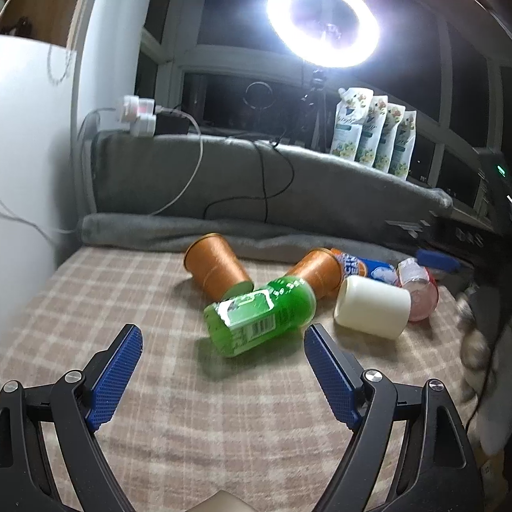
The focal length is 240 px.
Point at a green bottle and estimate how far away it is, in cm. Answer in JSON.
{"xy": [246, 320], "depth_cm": 22.5}
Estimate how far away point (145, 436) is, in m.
0.156
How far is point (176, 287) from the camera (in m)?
0.338
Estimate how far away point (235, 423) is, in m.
0.180
